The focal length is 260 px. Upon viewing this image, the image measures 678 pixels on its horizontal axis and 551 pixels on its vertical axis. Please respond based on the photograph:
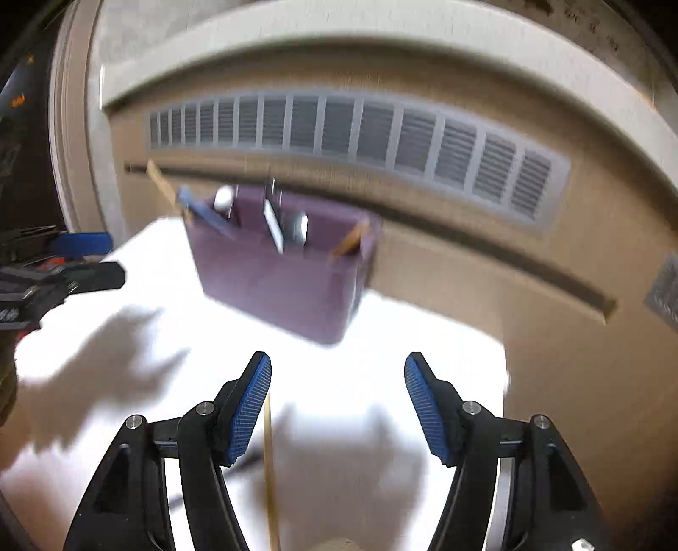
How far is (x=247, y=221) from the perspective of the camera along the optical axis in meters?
0.280

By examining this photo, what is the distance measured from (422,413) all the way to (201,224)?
0.741 ft

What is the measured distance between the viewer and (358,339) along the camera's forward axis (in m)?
0.256

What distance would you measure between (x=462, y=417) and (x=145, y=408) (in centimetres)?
23.6

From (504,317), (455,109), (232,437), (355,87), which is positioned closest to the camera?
(232,437)

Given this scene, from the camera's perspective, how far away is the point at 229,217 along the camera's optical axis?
277mm

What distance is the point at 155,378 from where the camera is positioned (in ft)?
0.615

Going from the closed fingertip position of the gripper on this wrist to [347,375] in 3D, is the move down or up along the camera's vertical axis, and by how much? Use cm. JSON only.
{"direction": "down", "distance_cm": 4.1}

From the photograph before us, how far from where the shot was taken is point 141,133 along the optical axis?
1.022 ft

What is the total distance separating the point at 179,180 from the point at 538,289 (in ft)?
1.690

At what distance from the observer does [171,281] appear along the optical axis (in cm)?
28.6

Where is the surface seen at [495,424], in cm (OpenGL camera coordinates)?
(4.9, -4.2, -6.1)

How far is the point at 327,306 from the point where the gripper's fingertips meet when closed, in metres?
0.088

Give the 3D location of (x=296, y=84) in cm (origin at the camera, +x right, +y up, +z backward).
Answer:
(-4.1, 20.3, -20.1)

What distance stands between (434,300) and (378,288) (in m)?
0.066

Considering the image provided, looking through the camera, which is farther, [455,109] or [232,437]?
[455,109]

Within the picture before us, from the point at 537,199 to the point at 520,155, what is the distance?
42 millimetres

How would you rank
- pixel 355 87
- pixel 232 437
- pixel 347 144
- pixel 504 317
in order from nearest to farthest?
pixel 232 437
pixel 355 87
pixel 347 144
pixel 504 317

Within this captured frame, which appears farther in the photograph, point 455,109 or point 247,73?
point 247,73

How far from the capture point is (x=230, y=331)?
0.804 feet

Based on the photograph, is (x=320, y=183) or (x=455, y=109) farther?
(x=320, y=183)

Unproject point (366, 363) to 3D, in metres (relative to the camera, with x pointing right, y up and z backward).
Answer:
(0.027, -0.070, -0.234)

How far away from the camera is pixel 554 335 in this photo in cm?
22.8

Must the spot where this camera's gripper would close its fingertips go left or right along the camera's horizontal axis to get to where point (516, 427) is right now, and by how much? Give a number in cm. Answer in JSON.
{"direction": "right", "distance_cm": 5.8}

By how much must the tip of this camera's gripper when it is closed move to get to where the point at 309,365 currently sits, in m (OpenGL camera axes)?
(-0.027, -0.034, -0.098)

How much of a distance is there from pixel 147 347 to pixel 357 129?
0.976 feet

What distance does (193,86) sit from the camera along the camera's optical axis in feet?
0.763
